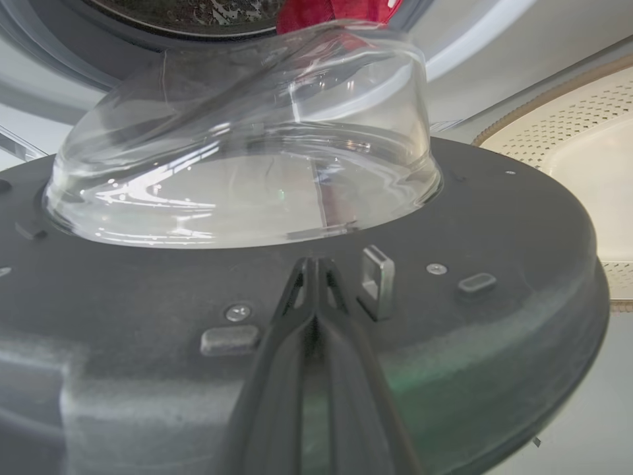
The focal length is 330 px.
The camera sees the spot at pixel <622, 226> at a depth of 382mm.
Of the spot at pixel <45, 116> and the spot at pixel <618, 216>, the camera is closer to the spot at pixel <45, 116>.
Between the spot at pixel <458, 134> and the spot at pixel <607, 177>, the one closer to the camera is the spot at pixel <607, 177>.
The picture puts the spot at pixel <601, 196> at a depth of 380mm.
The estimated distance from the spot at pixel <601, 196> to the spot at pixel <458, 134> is 192mm.
